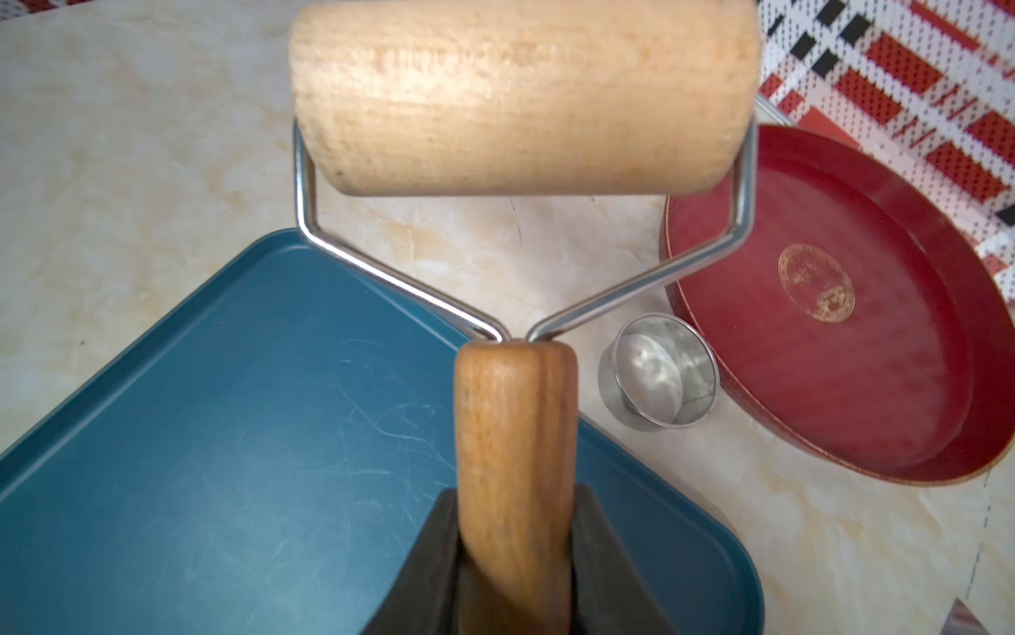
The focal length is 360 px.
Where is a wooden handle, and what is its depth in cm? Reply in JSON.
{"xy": [449, 98], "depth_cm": 6.5}
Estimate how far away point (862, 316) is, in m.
0.309
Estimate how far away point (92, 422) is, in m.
0.200
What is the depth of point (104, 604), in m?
0.172
